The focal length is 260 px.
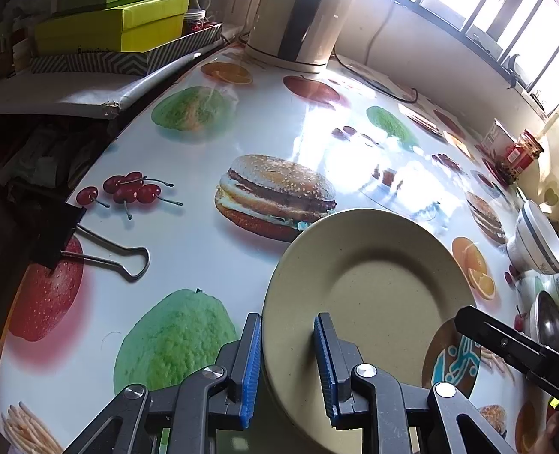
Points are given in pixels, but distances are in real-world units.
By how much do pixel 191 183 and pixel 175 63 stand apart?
0.269 metres

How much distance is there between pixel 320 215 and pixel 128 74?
0.318 m

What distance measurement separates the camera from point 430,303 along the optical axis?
0.472 feet

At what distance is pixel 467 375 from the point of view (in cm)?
11.4

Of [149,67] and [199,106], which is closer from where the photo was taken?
[199,106]

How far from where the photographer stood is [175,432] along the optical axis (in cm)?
4.6

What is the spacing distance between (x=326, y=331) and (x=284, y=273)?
1.45 inches

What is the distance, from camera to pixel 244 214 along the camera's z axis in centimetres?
18.2

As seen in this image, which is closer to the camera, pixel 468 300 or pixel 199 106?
pixel 468 300

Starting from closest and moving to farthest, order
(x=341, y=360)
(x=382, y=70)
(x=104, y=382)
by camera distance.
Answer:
(x=341, y=360), (x=104, y=382), (x=382, y=70)

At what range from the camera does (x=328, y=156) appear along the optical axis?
24.5cm

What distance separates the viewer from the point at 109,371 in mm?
103

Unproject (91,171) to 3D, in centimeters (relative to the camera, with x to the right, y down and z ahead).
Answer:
(-15.1, -4.9, 17.0)

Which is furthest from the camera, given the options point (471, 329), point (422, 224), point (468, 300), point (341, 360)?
point (422, 224)

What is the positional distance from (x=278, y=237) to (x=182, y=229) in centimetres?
6.4

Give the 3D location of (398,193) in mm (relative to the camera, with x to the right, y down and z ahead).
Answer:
(120, -36, 245)

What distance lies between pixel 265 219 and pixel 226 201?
31 mm

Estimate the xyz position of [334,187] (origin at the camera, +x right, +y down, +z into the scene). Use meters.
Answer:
(0.047, -0.035, 0.221)

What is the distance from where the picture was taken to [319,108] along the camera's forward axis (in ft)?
0.987

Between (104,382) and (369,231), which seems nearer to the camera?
(104,382)

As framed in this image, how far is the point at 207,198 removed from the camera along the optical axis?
0.182 m

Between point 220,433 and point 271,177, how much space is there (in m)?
0.181

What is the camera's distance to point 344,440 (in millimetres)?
85
